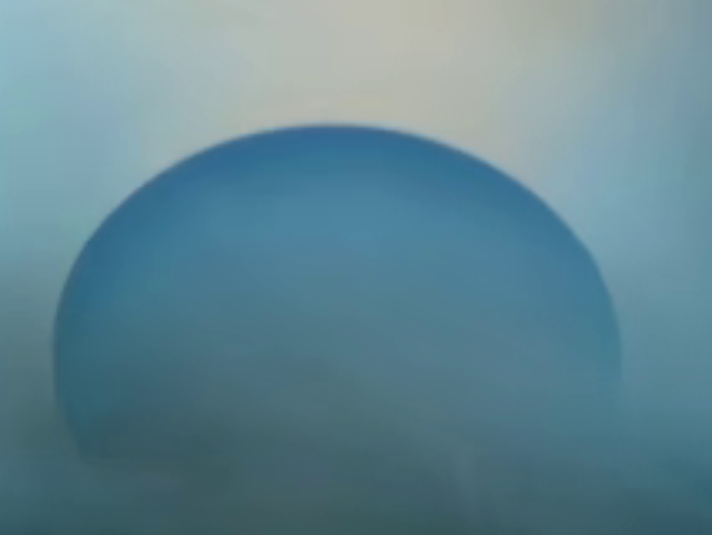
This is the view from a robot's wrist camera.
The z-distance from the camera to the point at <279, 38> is 7 cm.
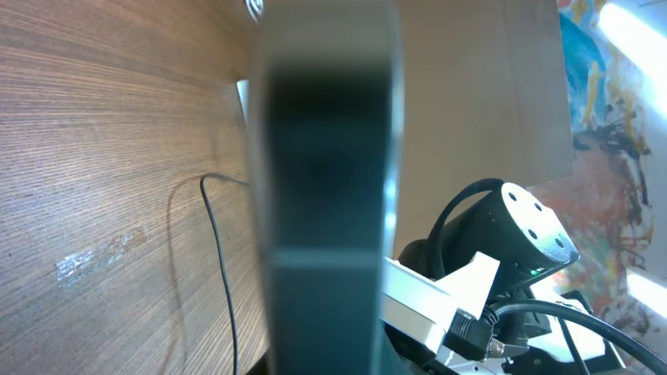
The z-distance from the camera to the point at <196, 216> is 39 cm.
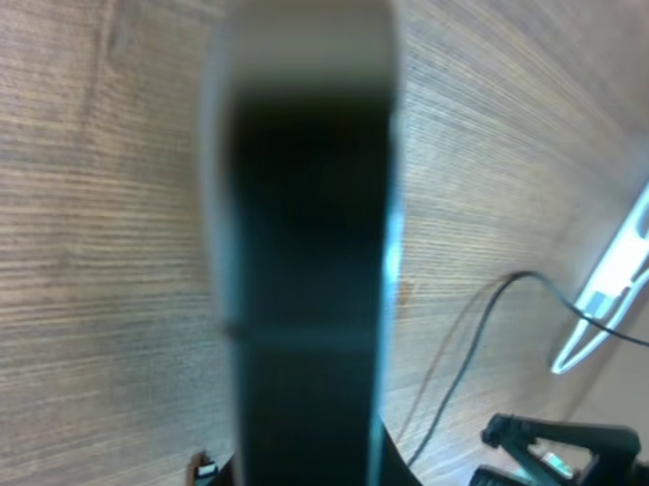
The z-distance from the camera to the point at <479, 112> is 22 cm.
